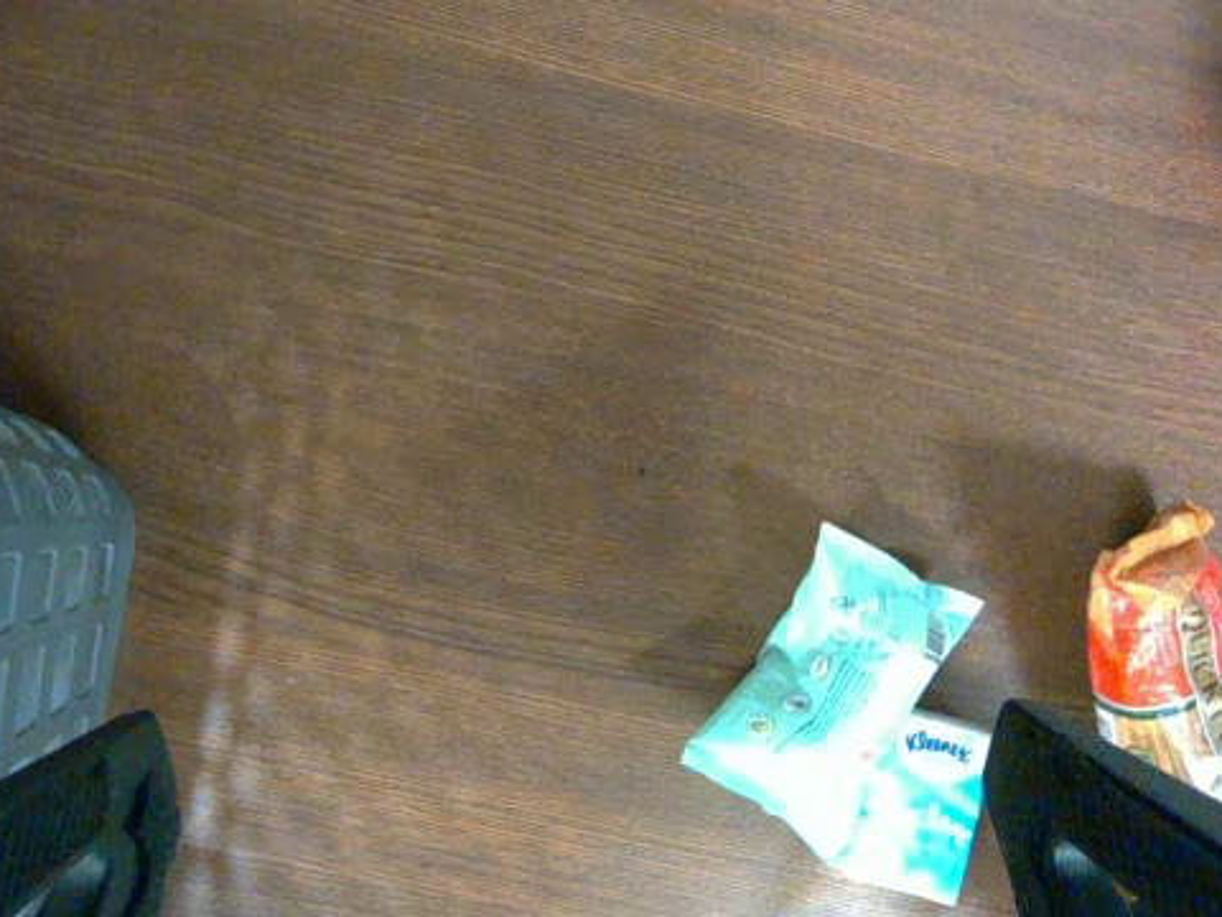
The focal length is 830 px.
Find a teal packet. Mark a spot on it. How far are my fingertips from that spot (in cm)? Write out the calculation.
Where the fingertips would meet: at (578, 753), depth ≈ 9.5 cm
Teal packet: at (790, 742), depth ≈ 33.7 cm
Ahead = object depth - fingertip depth = 33.7 - 9.5 = 24.2 cm
Right of the fingertips ≈ 8.4 cm
Down from the fingertips ≈ 8.1 cm
Distance = √(ahead² + right² + down²) = √(24.2² + 8.4² + 8.1²) = 26.9 cm
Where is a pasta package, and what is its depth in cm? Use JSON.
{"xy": [1179, 691], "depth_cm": 35.1}
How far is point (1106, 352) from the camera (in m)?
0.40
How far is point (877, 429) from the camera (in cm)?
38.7
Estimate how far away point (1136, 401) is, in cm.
39.5
